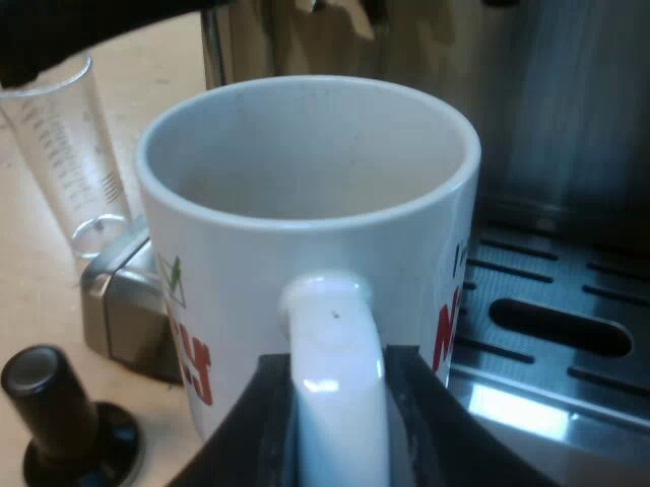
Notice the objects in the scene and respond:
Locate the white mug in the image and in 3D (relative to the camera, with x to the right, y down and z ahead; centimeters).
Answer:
[305, 202], at (-0.9, -1.7, 19.5)

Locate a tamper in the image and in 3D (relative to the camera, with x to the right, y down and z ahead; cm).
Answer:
(61, 416), at (-10.5, 6.3, 24.2)

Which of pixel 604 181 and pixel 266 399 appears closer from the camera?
pixel 266 399

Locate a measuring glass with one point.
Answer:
[72,153]

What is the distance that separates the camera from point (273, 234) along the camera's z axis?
118 mm

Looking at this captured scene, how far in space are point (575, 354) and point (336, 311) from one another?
16.6 cm

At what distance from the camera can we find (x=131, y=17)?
0.602ft

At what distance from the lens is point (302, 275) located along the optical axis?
123mm

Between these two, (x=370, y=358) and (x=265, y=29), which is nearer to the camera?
(x=370, y=358)

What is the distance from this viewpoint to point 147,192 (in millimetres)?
131

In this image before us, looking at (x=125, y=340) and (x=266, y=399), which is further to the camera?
(x=125, y=340)

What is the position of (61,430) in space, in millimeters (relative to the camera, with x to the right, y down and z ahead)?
(-107, 69, 246)

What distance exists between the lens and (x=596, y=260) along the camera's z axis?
285mm

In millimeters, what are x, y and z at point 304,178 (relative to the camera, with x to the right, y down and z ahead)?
(-9, -24, 192)

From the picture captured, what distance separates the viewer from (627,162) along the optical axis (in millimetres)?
279

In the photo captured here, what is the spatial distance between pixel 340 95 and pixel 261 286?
0.075 meters

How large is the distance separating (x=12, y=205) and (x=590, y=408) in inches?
15.09

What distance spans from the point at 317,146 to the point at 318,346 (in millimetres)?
96

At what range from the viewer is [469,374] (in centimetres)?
24.1

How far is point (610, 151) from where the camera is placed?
0.914 feet
